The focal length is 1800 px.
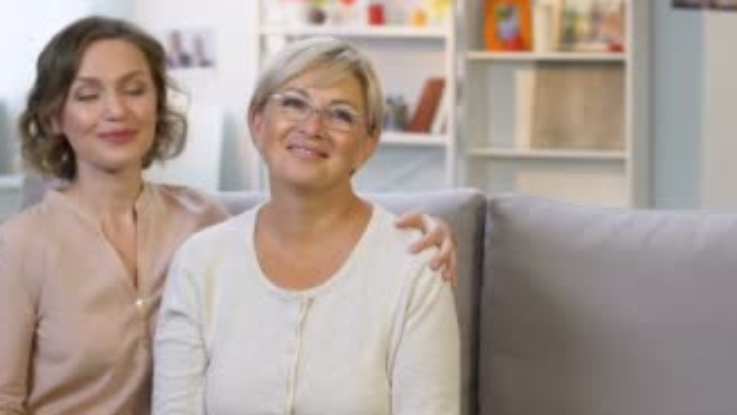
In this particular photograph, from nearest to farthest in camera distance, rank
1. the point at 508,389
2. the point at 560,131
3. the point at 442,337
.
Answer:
the point at 442,337, the point at 508,389, the point at 560,131

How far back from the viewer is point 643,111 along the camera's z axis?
6118 millimetres

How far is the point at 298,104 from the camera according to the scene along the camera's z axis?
2391 mm

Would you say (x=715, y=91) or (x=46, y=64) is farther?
(x=715, y=91)

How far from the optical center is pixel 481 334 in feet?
9.31

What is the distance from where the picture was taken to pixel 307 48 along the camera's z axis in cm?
241

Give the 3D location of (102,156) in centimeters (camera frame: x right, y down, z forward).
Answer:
(-38, -7, 260)

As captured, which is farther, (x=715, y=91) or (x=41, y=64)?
(x=715, y=91)

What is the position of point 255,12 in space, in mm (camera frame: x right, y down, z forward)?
(-401, -695, 6415)

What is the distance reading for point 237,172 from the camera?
686 cm

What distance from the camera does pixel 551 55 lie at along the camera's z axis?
604 centimetres

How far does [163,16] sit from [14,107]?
2.79 feet

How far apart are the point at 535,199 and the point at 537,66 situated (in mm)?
3397

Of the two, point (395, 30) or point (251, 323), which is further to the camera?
point (395, 30)

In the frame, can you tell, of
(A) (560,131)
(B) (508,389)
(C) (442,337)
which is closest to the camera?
(C) (442,337)

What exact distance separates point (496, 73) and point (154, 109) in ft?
12.4

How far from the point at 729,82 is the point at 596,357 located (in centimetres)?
359

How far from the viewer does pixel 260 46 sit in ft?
21.0

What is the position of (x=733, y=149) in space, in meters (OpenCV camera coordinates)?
(1.26, -0.20, 6.18)

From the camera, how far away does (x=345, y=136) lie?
239 centimetres

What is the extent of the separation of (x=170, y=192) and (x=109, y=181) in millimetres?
126

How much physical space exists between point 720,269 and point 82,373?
37.9 inches

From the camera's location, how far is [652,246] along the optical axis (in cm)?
278
